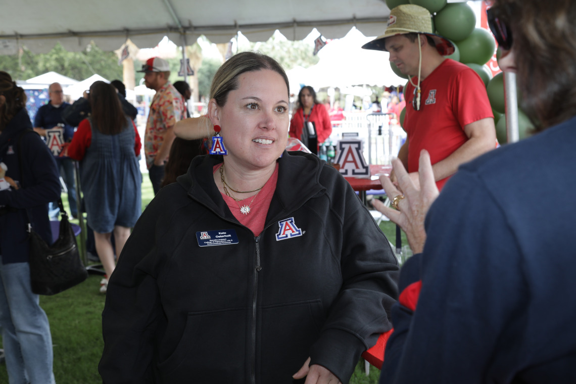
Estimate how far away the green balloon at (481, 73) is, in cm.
352.7
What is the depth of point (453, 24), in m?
3.428
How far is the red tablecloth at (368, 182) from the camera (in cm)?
390.8
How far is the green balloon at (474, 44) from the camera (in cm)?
353.5
